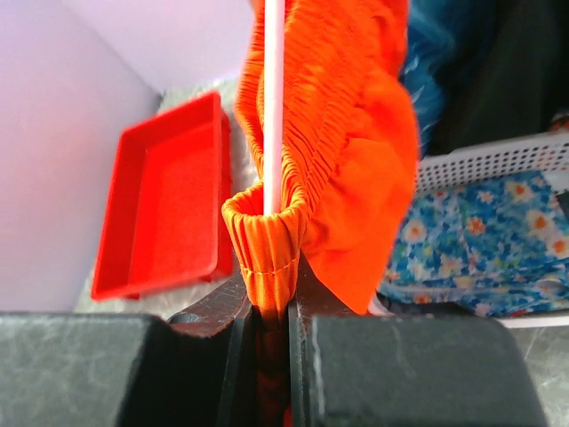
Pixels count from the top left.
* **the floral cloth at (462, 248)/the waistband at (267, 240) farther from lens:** The floral cloth
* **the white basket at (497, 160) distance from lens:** 49 cm
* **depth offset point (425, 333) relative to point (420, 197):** -49 cm
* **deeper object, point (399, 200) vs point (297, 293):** Point (399, 200)
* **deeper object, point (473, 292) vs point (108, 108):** Point (108, 108)
